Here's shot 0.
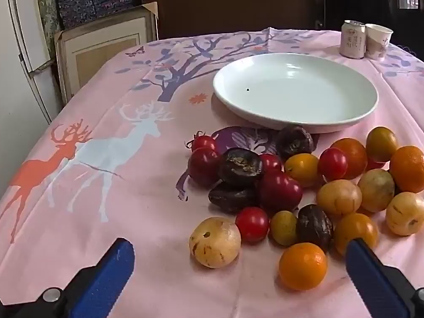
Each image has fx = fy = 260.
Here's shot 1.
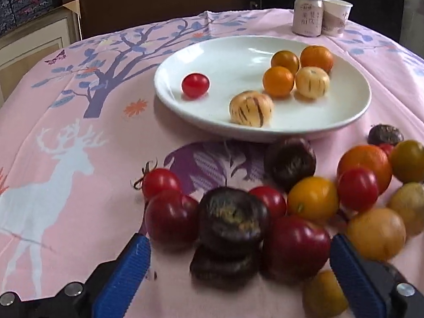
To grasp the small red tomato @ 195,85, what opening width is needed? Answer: 31 millimeters
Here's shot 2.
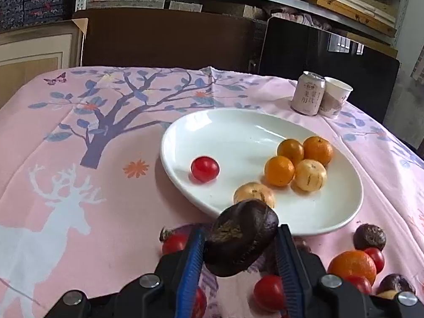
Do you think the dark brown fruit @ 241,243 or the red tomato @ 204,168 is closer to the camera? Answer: the dark brown fruit
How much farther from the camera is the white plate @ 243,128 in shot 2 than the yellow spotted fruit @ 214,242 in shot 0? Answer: 217 millimeters
